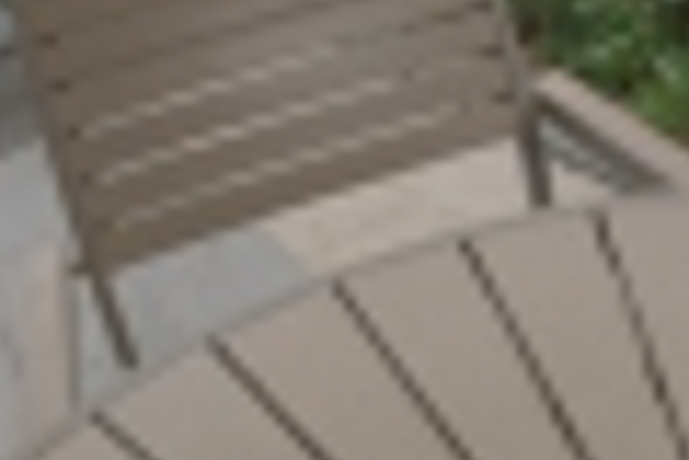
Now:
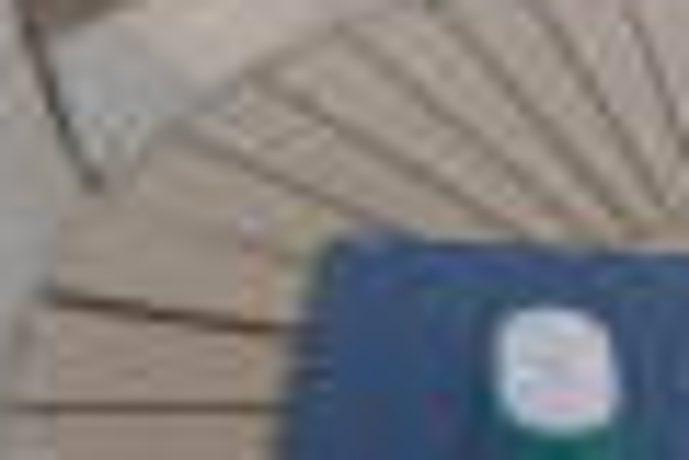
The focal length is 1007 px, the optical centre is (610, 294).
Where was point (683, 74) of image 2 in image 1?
out of view
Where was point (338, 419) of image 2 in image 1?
out of view
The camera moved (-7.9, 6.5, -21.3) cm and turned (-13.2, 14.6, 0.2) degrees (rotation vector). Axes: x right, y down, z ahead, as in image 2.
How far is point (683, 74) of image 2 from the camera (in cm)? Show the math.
Match in image 1: out of view, so can't triangulate
Depth by eye ~ 65.7 cm
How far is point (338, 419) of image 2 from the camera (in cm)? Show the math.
Match in image 1: out of view, so can't triangulate
Depth by eye ~ 44.6 cm
